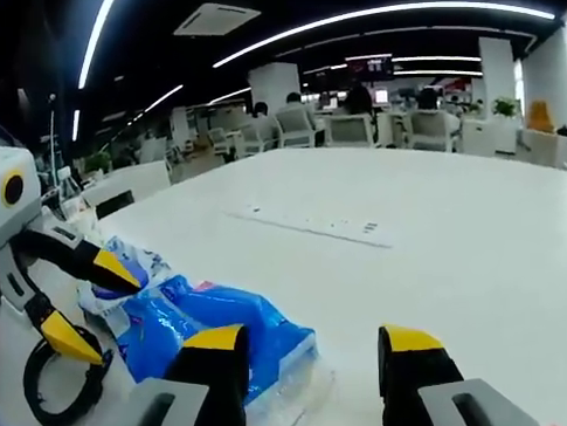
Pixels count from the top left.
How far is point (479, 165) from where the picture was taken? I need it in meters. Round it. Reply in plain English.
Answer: In camera coordinates, point (479, 165) has a depth of 0.51 m.
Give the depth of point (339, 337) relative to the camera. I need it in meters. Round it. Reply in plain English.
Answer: The camera is separated from point (339, 337) by 0.17 m.
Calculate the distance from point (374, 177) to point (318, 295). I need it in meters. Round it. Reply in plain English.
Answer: The Euclidean distance from point (374, 177) to point (318, 295) measures 0.38 m.
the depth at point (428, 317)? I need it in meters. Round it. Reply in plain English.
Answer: In camera coordinates, point (428, 317) has a depth of 0.16 m.
